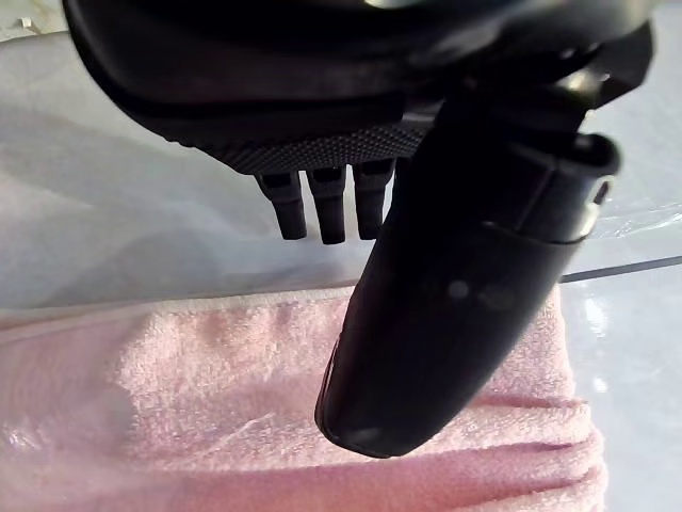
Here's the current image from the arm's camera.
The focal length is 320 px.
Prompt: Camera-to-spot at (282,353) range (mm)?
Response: 173 millimeters

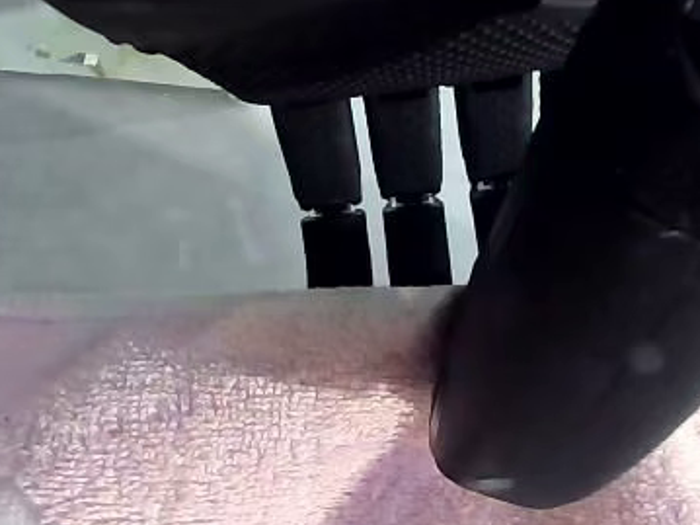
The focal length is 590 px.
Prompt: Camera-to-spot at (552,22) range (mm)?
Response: 62 millimeters

